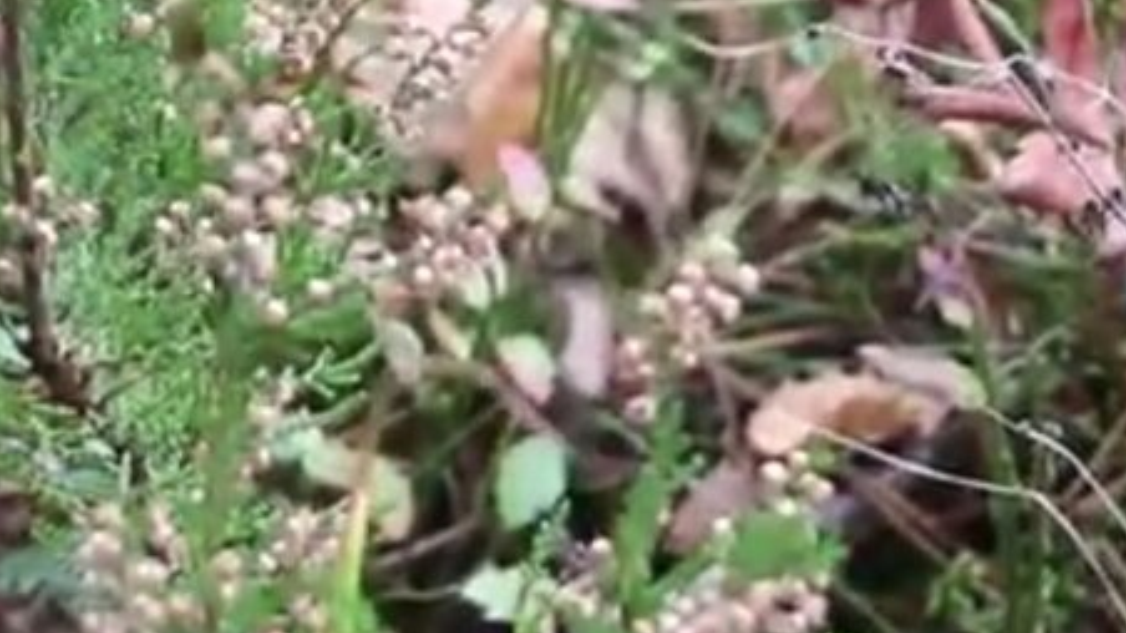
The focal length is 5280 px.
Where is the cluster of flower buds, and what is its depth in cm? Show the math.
Location: (681, 320)
Opposite edges: (626, 409), (733, 237)
Apparent size = √((733 - 626)² + (409 - 237)²) = 203 px
Actual size ≈ 3.2 cm
Distance = focal length · actual size / apparent size = 5280 · 3.2 / 203 = 83.2 cm
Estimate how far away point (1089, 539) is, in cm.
113.1
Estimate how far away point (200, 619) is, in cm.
79.5
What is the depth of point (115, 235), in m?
0.880
